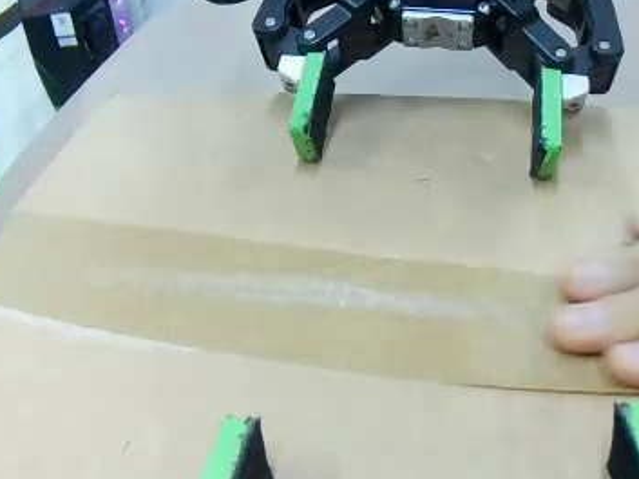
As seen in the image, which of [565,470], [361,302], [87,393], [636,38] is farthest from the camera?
[636,38]

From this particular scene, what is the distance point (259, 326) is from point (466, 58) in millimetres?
424

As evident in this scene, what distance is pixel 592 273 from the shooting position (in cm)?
18.8

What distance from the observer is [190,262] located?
0.210 metres

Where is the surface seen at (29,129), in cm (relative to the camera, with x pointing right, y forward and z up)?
(-32.5, 67.3, 12.0)

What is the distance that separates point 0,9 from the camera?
0.593 metres

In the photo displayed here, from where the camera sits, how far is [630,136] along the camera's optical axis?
0.253 meters

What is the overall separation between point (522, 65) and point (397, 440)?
173 millimetres

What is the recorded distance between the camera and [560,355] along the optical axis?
17.7cm

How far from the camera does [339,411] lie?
15.5 centimetres

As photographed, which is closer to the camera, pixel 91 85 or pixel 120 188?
pixel 120 188

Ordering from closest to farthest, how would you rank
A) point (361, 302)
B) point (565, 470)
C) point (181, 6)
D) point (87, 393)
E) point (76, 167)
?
point (565, 470) < point (87, 393) < point (361, 302) < point (76, 167) < point (181, 6)

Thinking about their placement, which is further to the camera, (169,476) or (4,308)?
(4,308)

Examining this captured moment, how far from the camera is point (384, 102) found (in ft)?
0.939

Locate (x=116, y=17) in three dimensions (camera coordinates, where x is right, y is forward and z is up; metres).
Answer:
(-0.753, 2.211, 0.797)

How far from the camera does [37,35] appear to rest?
188.8 cm

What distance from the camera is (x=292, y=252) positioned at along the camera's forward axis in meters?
0.222

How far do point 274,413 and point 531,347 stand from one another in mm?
77

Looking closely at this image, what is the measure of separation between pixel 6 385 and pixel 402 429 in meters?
0.111

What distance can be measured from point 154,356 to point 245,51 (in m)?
0.461

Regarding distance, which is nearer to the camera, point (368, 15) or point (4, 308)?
point (4, 308)

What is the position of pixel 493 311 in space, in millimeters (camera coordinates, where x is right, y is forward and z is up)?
(52, 192, -22)

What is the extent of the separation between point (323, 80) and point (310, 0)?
0.052m
